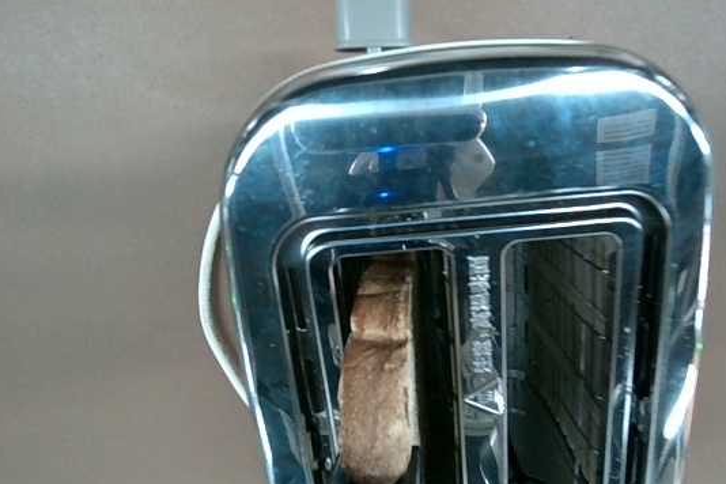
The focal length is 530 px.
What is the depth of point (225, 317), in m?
0.353
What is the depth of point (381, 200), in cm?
14.9
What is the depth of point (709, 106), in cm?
32.7
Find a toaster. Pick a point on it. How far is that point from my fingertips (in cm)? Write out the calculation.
Where the fingertips would meet: pixel (380, 476), depth ≈ 16.4 cm
Toaster: pixel (517, 137), depth ≈ 14.6 cm
Forward = object depth − fingertip depth = 14.6 − 16.4 = -1.8 cm
Right of the fingertips ≈ 3.9 cm
Down from the fingertips ≈ -10.1 cm
Straight-line distance = √(forward² + right² + down²) = √((-1.8)² + 3.9² + (-10.1)²) = 11.0 cm
